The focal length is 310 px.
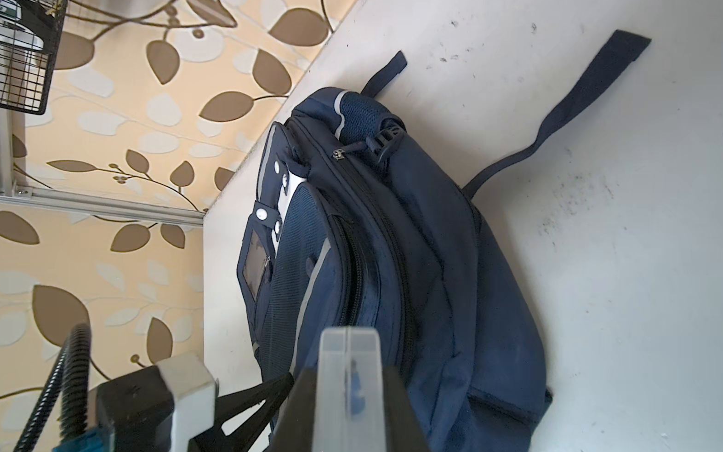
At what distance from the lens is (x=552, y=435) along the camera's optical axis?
241 millimetres

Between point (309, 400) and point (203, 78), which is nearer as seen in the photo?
point (309, 400)

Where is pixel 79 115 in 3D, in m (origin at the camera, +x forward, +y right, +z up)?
(0.549, -0.540, 0.198)

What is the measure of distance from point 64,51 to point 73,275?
487mm

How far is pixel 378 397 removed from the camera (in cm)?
7.9

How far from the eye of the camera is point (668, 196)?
21.1 cm

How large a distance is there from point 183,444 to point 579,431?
260 mm

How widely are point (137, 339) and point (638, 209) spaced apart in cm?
93.9

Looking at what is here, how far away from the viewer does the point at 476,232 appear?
24.4 cm

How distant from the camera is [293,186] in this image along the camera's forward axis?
1.103 feet

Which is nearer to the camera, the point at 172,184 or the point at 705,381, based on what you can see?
the point at 705,381

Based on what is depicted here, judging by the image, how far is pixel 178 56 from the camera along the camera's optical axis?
497 mm

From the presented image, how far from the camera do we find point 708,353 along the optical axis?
0.19 meters

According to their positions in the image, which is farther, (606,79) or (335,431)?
(606,79)

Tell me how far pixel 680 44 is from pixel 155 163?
33.31 inches

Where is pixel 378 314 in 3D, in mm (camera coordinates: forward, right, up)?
(234, 12, -60)

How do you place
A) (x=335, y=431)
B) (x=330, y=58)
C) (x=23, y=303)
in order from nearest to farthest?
(x=335, y=431) → (x=330, y=58) → (x=23, y=303)

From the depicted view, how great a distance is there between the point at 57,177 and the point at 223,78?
479 millimetres

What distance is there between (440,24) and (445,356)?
327 millimetres

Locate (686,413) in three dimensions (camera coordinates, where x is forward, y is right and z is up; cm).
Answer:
(19.8, 18.9, -10.1)

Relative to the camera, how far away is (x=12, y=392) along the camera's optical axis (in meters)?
0.57

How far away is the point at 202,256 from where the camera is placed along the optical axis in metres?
0.91

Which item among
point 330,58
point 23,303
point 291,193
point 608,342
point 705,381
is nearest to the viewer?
point 705,381
